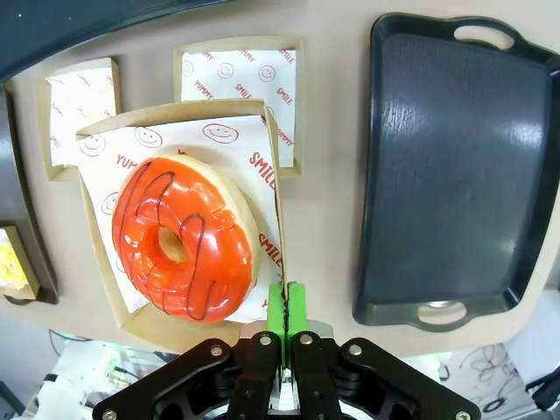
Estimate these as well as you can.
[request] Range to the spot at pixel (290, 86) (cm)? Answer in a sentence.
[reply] The spot at pixel (290, 86) lies at roughly 31.1 centimeters from the camera.
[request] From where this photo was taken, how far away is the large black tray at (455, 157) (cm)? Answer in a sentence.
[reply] The estimated depth of the large black tray at (455, 157) from the camera is 33.4 centimeters.
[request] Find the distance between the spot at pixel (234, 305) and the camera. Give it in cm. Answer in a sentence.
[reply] The camera is separated from the spot at pixel (234, 305) by 14.6 centimeters.
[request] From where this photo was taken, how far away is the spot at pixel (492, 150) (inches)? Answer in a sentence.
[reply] From where the picture was taken, the spot at pixel (492, 150) is about 12.9 inches away.
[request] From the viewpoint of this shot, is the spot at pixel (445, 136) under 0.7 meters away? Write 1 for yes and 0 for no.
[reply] 1
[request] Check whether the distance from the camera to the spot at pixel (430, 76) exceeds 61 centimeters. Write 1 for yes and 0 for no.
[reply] 0
